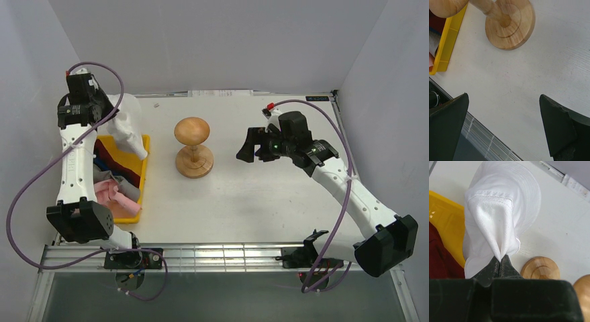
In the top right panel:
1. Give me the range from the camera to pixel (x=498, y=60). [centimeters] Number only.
40.9
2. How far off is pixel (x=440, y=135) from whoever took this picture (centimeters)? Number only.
8.9
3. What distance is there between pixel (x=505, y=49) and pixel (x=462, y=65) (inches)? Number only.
7.7
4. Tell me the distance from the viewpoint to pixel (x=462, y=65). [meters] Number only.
0.488
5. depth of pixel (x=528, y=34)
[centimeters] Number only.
35.0
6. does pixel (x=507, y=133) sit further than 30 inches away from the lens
no
